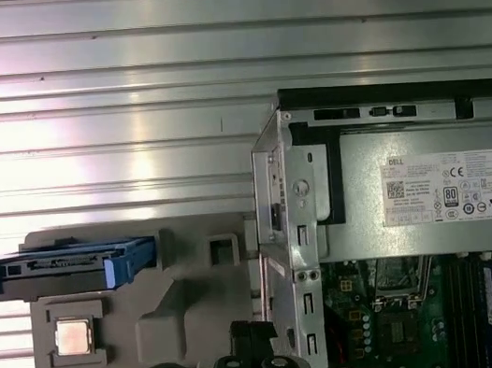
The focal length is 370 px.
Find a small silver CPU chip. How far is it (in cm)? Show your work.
Position in the image: (73, 332)
Edge pixels: (55, 337), (92, 337)
Apparent size = 92 - 55 = 37 px
Actual size: about 3.4 cm
Depth = focal length * actual size / apparent size = 370 * 3.4 / 37 = 34.0 cm
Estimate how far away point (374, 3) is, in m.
0.39
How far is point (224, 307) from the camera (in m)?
0.37
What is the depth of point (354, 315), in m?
0.36
